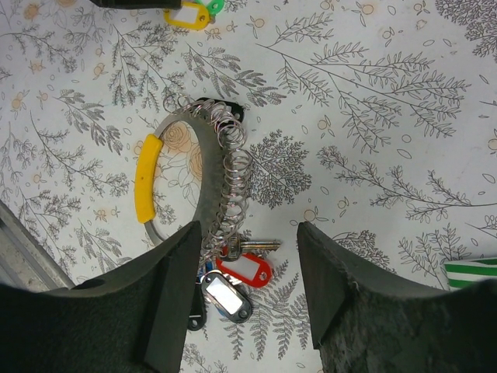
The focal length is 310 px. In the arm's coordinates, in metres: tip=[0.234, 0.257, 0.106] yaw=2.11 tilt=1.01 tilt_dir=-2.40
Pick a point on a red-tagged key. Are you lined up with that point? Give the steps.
Red-tagged key: at (251, 270)
Spot straight below the gripper: (288, 225)
Offset right in the image ≈ -0.030 m
Offset up in the image ≈ -0.036 m
Image right, in the arm's axes = (cos(yaw), sin(yaw)) = (cos(2.11), sin(2.11)) = (-0.513, 0.858)
Image up, in the arm's axes = (-sin(yaw), cos(yaw)) = (-0.858, -0.513)
Move = offset right × image right + offset up × image up = -0.030 × (-0.513, 0.858) + (-0.036) × (-0.858, -0.513) = (0.046, -0.007) m
Goal = tip + move = (0.234, 0.257) + (0.046, -0.007) = (0.280, 0.250) m
Length of the move = √(0.046² + (-0.007)²) = 0.047 m
Lined up (within 0.02 m)? 0.047 ≥ 0.02, so no
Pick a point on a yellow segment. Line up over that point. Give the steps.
Yellow segment: at (152, 145)
Spot straight below the gripper: (288, 225)
Offset right in the image ≈ -0.123 m
Offset up in the image ≈ 0.071 m
Image right, in the arm's axes = (cos(yaw), sin(yaw)) = (cos(2.11), sin(2.11)) = (-0.513, 0.858)
Image up, in the arm's axes = (-sin(yaw), cos(yaw)) = (-0.858, -0.513)
Move = offset right × image right + offset up × image up = -0.123 × (-0.513, 0.858) + 0.071 × (-0.858, -0.513) = (0.002, -0.142) m
Goal = tip + move = (0.234, 0.257) + (0.002, -0.142) = (0.236, 0.115) m
Length of the move = √(0.002² + (-0.142)²) = 0.142 m
Lined up to begin with (within 0.02 m)? 0.142 ≥ 0.02, so no
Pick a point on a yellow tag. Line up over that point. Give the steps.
Yellow tag: at (192, 17)
Spot straight below the gripper: (288, 225)
Offset right in the image ≈ -0.084 m
Offset up in the image ≈ 0.188 m
Image right, in the arm's axes = (cos(yaw), sin(yaw)) = (cos(2.11), sin(2.11)) = (-0.513, 0.858)
Image up, in the arm's axes = (-sin(yaw), cos(yaw)) = (-0.858, -0.513)
Move = offset right × image right + offset up × image up = -0.084 × (-0.513, 0.858) + 0.188 × (-0.858, -0.513) = (-0.118, -0.169) m
Goal = tip + move = (0.234, 0.257) + (-0.118, -0.169) = (0.116, 0.088) m
Length of the move = √((-0.118)² + (-0.169)²) = 0.206 m
Lined up to begin with (within 0.02 m)? 0.206 ≥ 0.02, so no
